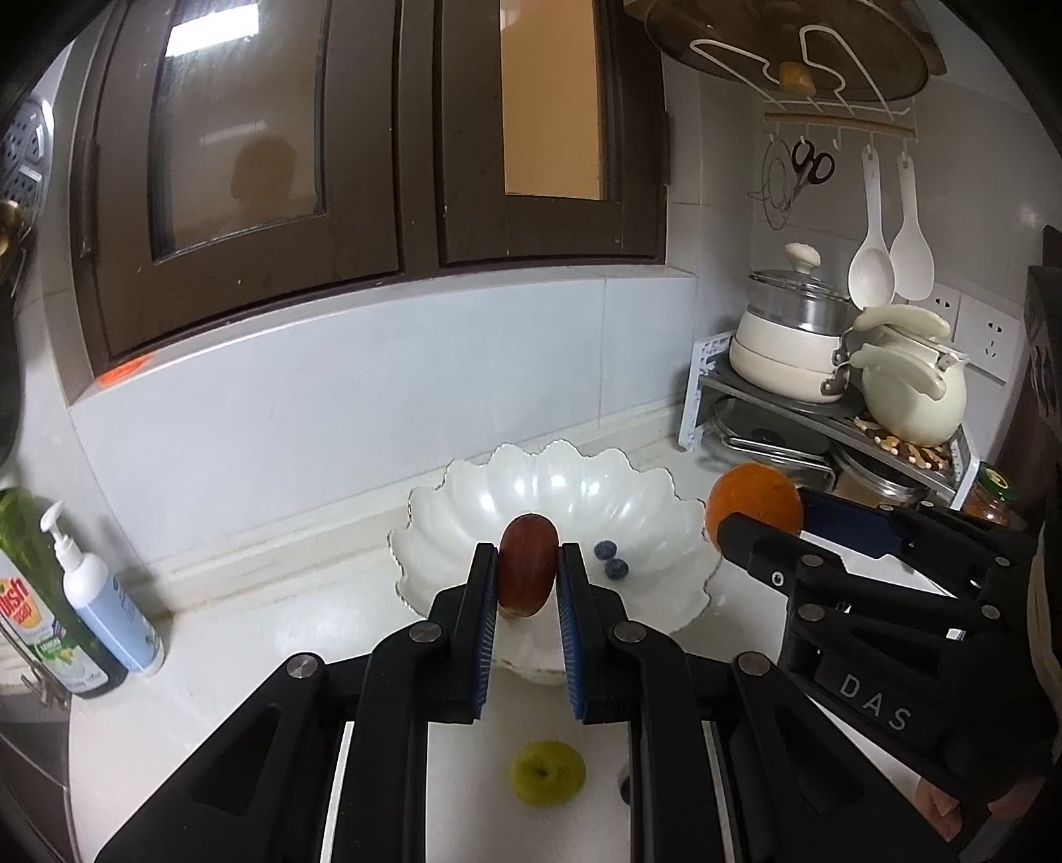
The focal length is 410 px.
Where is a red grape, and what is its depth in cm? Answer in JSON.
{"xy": [528, 565], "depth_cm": 11.4}
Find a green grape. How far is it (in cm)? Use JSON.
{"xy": [548, 774], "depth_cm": 18.7}
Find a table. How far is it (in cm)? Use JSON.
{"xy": [279, 638], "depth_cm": 30.3}
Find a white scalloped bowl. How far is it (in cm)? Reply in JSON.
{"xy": [465, 525], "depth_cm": 41.6}
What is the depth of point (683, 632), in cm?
31.7
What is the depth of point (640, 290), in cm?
47.9
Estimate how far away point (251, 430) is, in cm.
30.9
